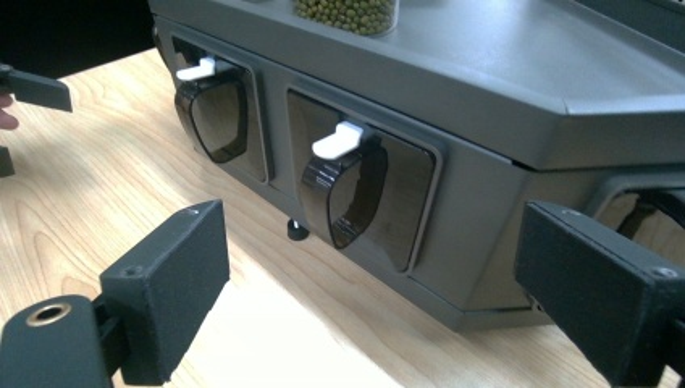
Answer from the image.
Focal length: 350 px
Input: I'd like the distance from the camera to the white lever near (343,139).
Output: 0.141 m, roughly.
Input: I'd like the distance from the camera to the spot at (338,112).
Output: 0.151 m, roughly.
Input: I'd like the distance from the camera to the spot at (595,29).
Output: 0.212 m, roughly.
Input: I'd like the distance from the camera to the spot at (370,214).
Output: 0.166 m, roughly.
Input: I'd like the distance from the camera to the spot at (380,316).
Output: 0.217 m, roughly.
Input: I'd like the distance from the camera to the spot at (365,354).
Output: 0.200 m, roughly.
